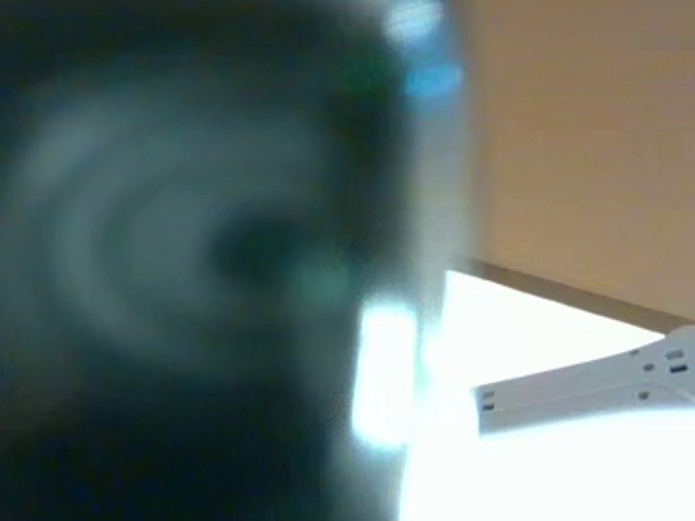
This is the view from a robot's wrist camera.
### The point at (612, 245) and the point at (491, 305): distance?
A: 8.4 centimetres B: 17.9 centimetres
B: 17.9 centimetres

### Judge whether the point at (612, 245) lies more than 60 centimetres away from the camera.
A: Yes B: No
A: Yes

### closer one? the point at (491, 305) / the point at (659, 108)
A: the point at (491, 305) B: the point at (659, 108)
B: the point at (659, 108)

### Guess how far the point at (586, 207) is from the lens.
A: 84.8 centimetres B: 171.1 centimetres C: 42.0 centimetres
A: 84.8 centimetres

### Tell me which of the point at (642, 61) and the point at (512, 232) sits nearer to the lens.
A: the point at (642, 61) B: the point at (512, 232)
A: the point at (642, 61)

